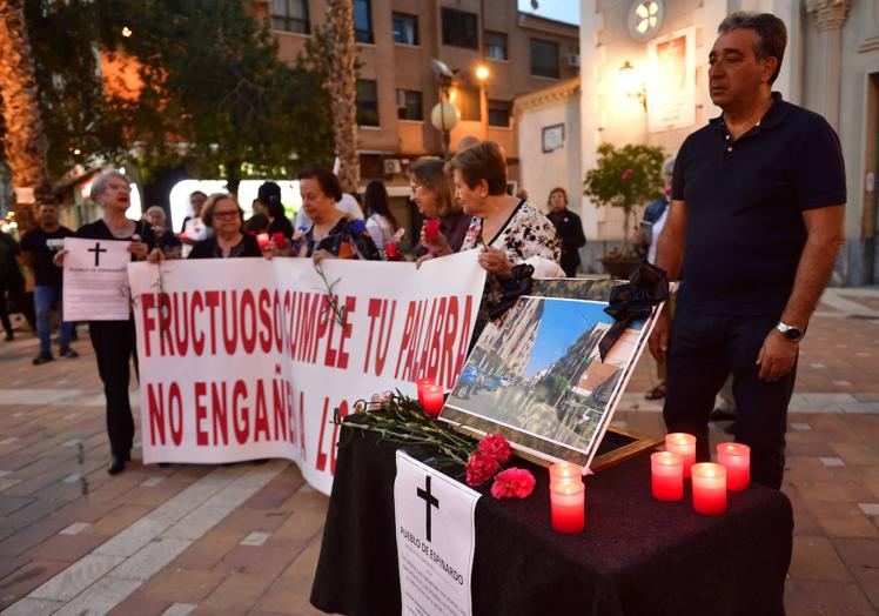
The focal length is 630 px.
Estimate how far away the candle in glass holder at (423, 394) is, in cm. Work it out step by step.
Opposite edges: (422, 377), (423, 406)
True span ≈ 10.0 cm
Span in the image = √((423 - 422)² + (406 - 377)²) = 29 px
Depth = focal length · true span / span in the image = 630 · 10.0 / 29 = 217.2 cm
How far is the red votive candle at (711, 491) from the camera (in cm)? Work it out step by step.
Opposite edges: (709, 462), (709, 515)
True span ≈ 12.1 cm
Span in the image = 515 - 462 = 53 px
Depth = focal length · true span / span in the image = 630 · 12.1 / 53 = 143.8 cm
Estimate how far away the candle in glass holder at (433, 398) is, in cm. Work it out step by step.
Opposite edges: (434, 383), (434, 417)
True span ≈ 11.5 cm
Span in the image = 417 - 383 = 34 px
Depth = focal length · true span / span in the image = 630 · 11.5 / 34 = 213.1 cm
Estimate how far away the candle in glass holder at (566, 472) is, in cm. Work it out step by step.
Opposite edges: (549, 473), (582, 469)
True span ≈ 7.9 cm
Span in the image = √((582 - 549)² + (473 - 469)²) = 33 px
Depth = focal length · true span / span in the image = 630 · 7.9 / 33 = 150.8 cm
